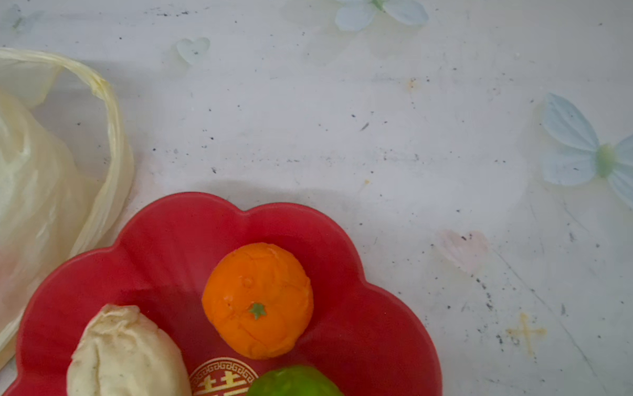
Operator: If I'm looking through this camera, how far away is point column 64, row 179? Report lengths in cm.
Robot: 21.1 centimeters.
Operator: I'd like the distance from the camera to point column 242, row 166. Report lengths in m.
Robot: 0.301 meters.
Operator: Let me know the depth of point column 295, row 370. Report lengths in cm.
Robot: 18.9 centimeters.
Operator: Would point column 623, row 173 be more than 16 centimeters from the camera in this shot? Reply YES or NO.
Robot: YES.
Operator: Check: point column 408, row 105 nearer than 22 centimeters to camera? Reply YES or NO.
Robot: NO.
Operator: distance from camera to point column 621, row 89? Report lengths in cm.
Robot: 36.5 centimeters.
